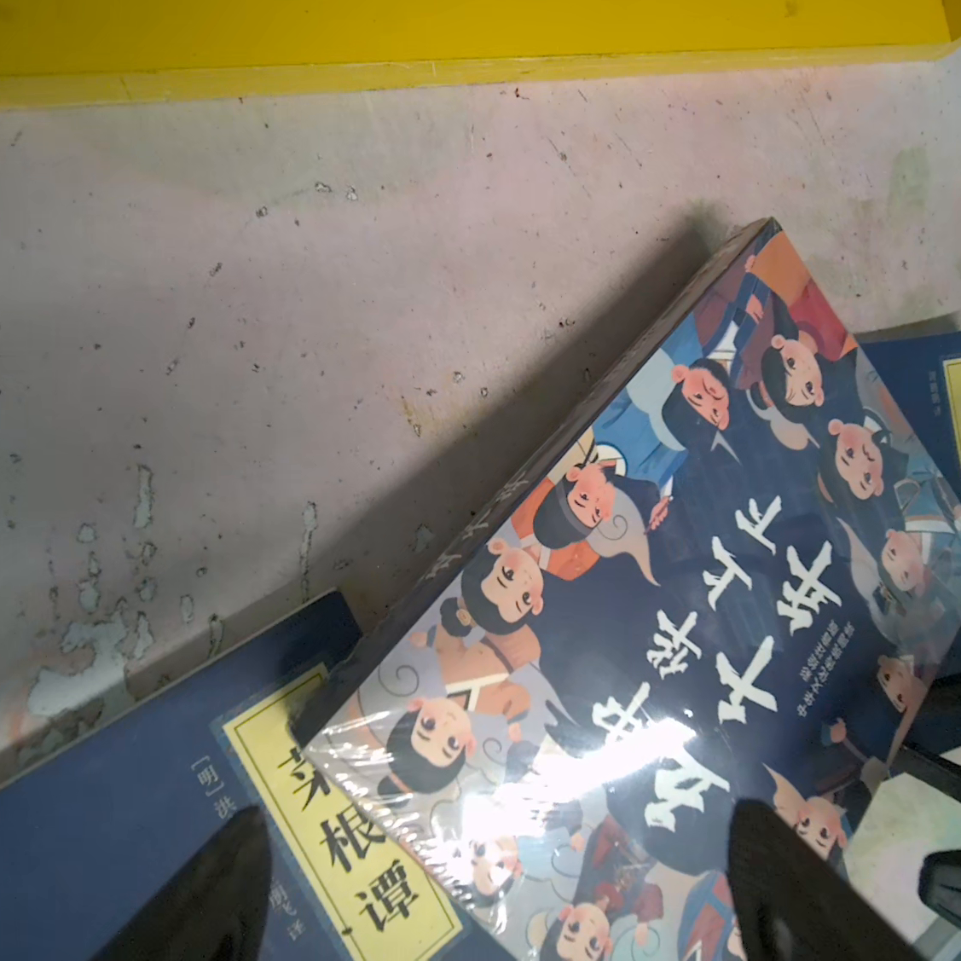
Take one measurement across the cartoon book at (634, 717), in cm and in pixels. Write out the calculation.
Actual size ≈ 22.3 cm
Endpoints: (464, 904), (906, 421)
Size in the image = sqrt((906 - 464)^2 + (904 - 421)^2) = 655 px
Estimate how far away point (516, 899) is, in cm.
15.4
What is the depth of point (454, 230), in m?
0.201
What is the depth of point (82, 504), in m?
0.157
